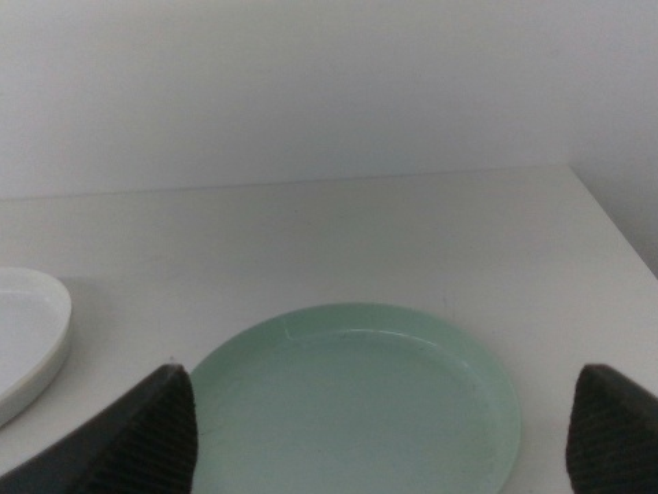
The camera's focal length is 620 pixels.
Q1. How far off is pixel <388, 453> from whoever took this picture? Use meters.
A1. Around 0.330 metres

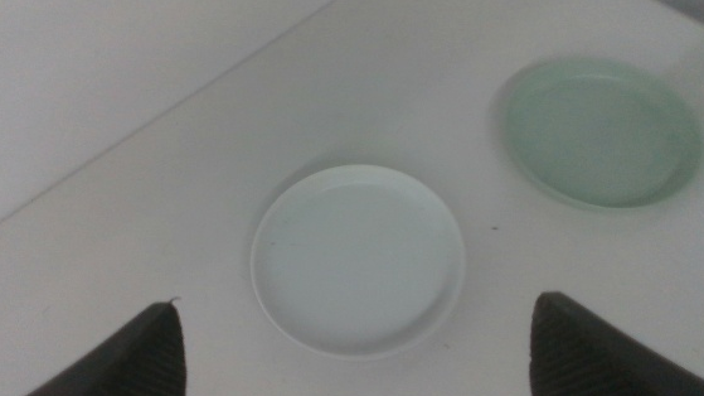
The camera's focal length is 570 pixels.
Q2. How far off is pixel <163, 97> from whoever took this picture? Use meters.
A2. Around 0.620 metres

